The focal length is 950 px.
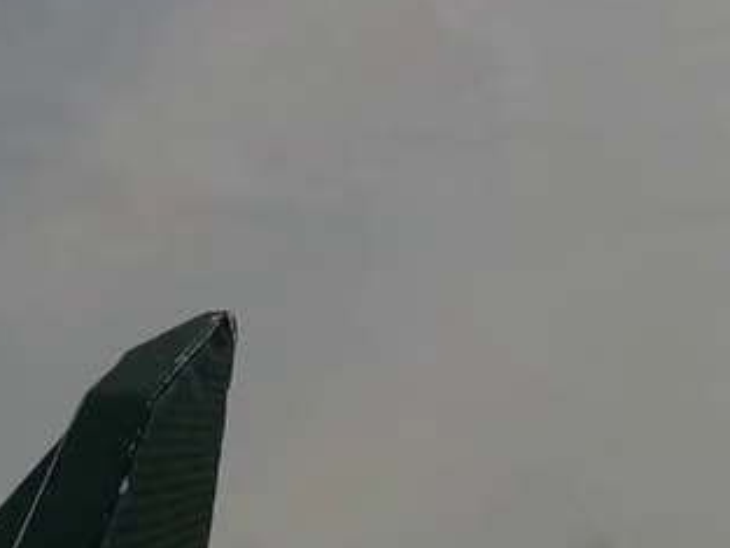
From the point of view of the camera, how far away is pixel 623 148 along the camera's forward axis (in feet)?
0.943

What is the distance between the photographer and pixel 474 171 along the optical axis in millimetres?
301

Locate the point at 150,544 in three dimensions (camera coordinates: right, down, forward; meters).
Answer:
(-0.018, 0.022, 0.082)

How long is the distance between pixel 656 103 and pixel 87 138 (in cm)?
22.8

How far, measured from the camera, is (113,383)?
0.301ft

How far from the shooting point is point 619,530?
207 millimetres

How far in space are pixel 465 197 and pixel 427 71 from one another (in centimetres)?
7.0

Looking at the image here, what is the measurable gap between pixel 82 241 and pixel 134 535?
277mm

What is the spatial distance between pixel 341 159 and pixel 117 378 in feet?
0.784

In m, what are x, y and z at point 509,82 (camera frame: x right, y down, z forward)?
(0.050, -0.066, 0.322)

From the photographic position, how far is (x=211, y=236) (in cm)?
31.7

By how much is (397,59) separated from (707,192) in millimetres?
136

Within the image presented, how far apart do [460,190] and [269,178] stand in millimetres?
72

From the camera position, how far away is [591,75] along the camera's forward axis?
0.311m

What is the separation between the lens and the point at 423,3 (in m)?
0.375

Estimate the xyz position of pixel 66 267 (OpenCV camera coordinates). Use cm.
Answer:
(-10.2, -0.3, 33.3)

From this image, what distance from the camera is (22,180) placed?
1.279 ft

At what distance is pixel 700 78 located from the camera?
29.4 centimetres
